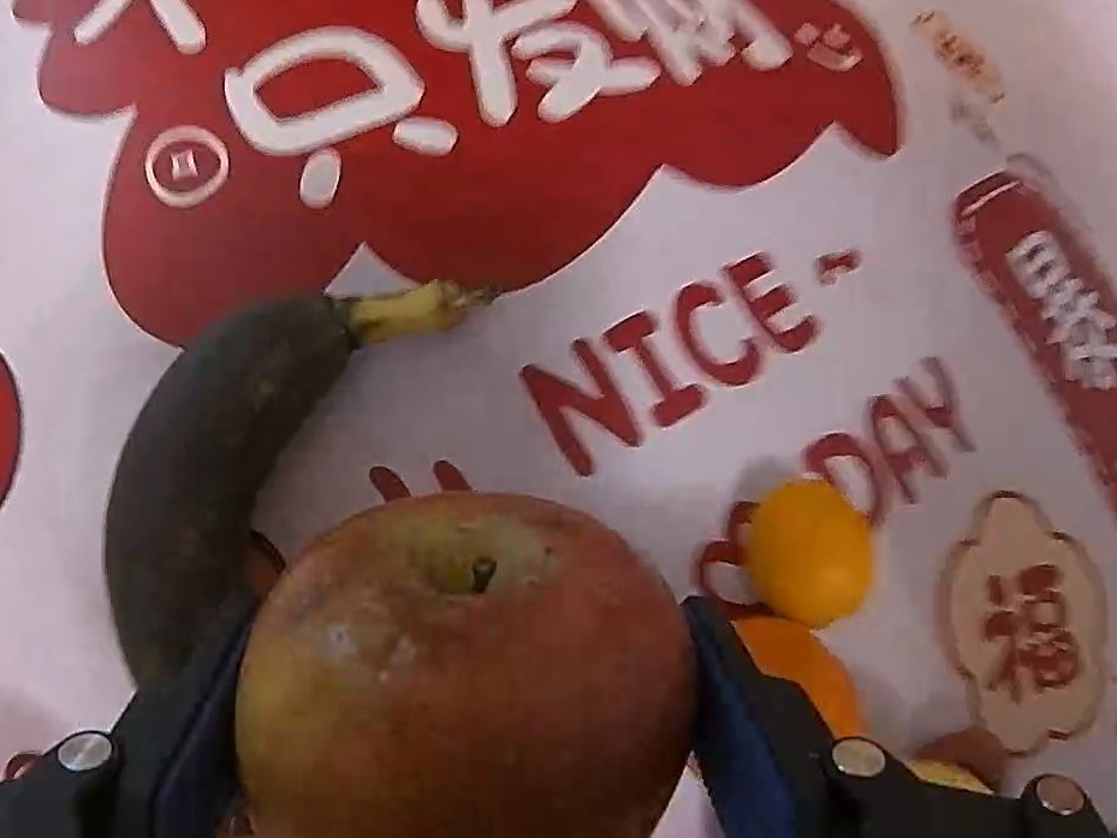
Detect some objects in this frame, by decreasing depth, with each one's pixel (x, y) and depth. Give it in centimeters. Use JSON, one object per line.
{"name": "yellow fruit", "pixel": [974, 749], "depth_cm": 16.3}
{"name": "small orange fruit", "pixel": [808, 551], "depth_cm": 15.4}
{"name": "small orange fruit", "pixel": [780, 648], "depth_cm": 15.3}
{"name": "dark brown banana", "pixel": [192, 469], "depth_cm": 14.7}

